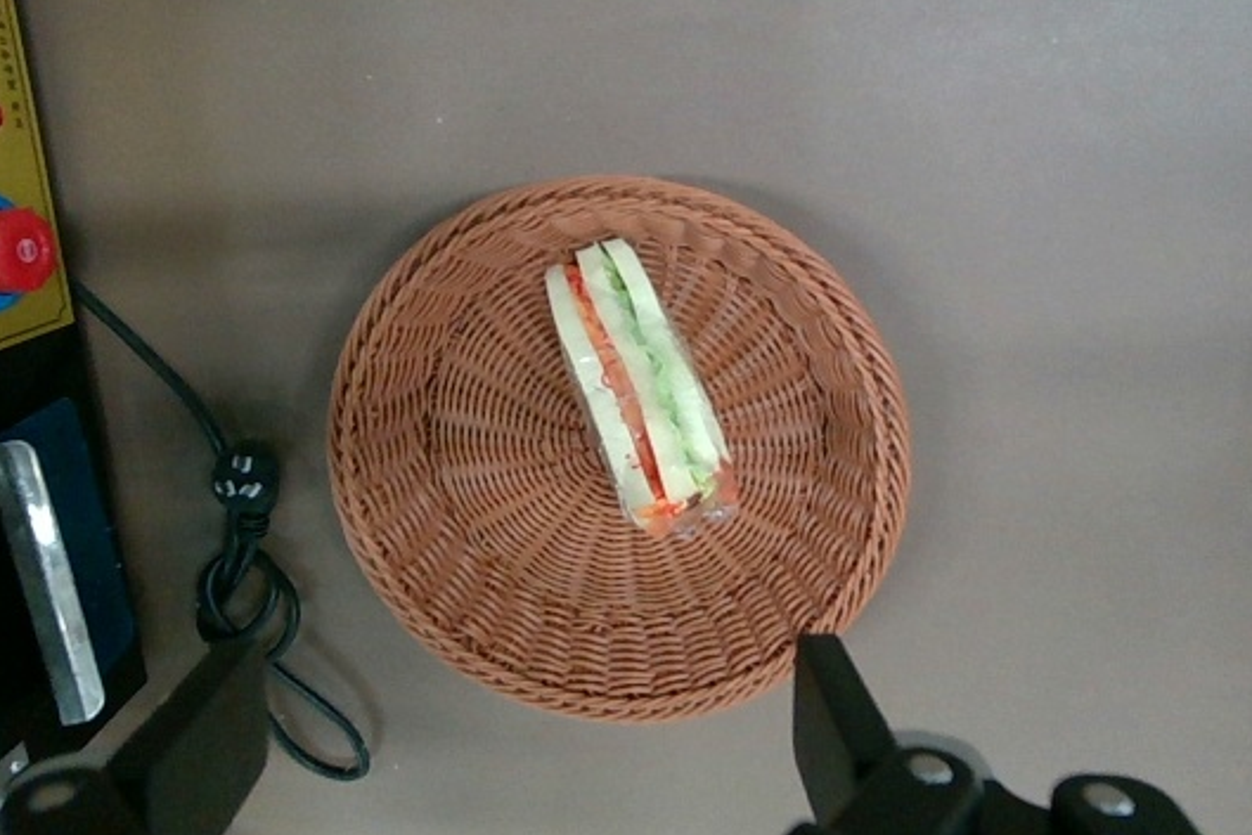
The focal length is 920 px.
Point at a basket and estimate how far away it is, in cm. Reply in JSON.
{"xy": [465, 490], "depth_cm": 50.8}
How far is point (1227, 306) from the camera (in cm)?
47.5
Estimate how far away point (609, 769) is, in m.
0.558
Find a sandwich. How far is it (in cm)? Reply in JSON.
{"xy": [635, 393], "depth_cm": 40.6}
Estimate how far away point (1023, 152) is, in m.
0.466
